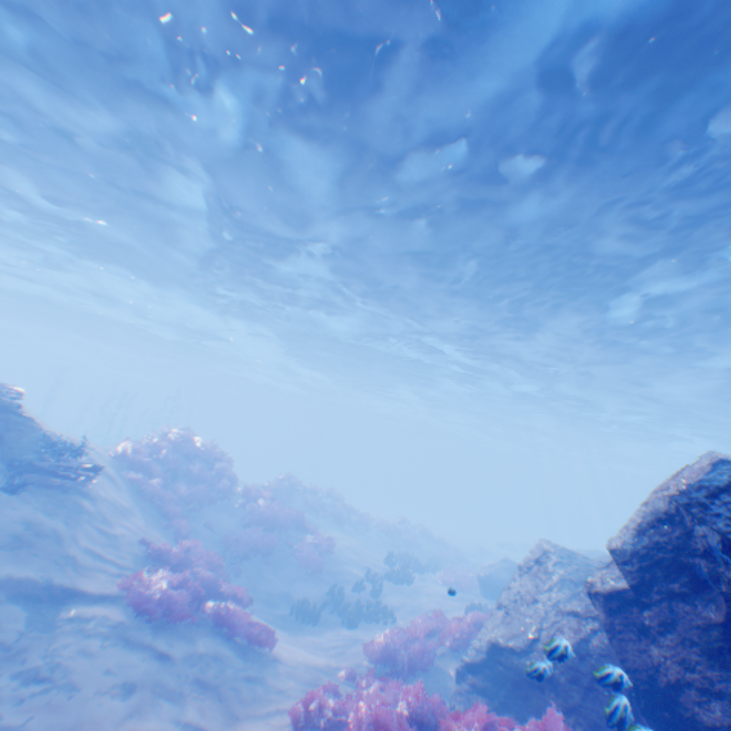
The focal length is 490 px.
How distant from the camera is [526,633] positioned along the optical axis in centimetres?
927

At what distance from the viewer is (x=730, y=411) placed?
2998 centimetres

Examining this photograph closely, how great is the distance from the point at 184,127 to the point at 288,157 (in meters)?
2.99

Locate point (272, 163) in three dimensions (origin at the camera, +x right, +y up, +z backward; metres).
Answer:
(-2.74, 6.14, -15.44)

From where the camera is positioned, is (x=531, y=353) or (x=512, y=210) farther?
(x=531, y=353)

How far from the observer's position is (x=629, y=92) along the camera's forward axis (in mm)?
9577

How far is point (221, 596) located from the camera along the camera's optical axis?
1300cm

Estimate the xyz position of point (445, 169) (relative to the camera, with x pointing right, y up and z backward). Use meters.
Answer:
(2.27, 5.41, -13.52)

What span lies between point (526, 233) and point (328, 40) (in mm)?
8273

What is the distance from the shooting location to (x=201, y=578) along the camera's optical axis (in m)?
12.3

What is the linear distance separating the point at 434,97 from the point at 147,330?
41.9m

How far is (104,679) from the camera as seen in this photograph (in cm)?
843

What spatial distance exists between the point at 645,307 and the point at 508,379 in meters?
16.8

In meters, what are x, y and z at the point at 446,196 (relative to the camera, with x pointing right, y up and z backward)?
(2.53, 5.09, -14.77)

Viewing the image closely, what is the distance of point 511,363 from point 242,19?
2459 centimetres

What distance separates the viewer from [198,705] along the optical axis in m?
8.59

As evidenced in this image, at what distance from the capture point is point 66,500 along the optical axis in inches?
509

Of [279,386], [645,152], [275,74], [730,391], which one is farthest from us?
[279,386]

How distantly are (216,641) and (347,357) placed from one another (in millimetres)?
30213

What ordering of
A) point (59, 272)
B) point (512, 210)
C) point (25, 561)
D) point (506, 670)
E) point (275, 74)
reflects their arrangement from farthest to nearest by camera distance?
point (59, 272)
point (512, 210)
point (275, 74)
point (25, 561)
point (506, 670)

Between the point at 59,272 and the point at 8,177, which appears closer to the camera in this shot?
the point at 8,177

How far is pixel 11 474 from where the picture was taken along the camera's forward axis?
12516mm
